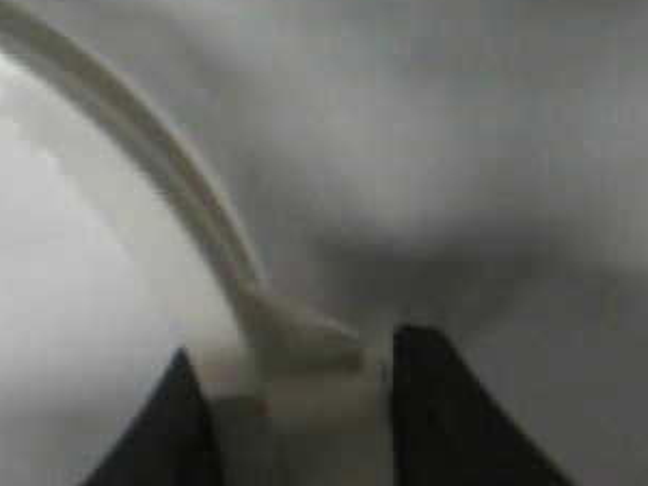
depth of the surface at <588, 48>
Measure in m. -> Approx. 0.130 meters
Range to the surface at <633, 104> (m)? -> Approx. 0.132 meters
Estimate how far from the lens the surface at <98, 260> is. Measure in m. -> Approx. 0.136 meters
